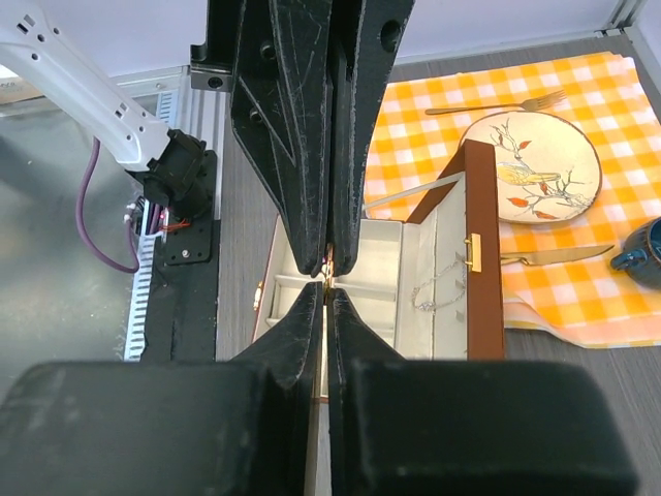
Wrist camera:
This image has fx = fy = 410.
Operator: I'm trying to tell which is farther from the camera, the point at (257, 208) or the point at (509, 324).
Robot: The point at (257, 208).
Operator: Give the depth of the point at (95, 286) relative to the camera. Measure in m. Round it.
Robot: 0.60 m.
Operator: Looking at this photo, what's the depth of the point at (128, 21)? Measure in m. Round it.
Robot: 0.67 m.
